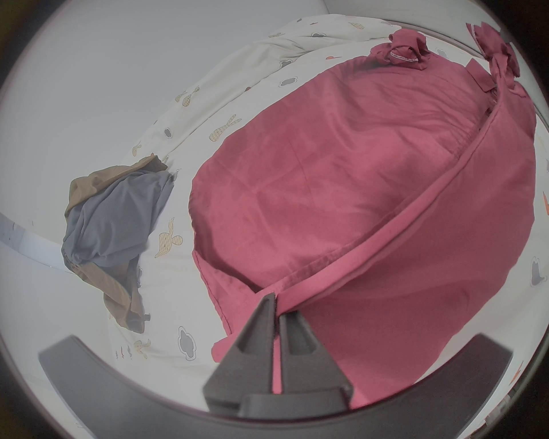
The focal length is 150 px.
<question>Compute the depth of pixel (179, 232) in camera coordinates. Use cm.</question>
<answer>about 21.9 cm</answer>
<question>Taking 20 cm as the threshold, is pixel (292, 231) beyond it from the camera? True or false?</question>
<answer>false</answer>
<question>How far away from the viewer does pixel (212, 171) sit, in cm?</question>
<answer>about 20.4 cm</answer>
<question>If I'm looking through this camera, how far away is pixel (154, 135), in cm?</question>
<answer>about 45.0 cm</answer>
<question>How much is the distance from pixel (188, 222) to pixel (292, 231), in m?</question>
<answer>about 0.178 m</answer>
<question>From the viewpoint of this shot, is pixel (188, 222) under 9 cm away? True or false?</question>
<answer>false</answer>
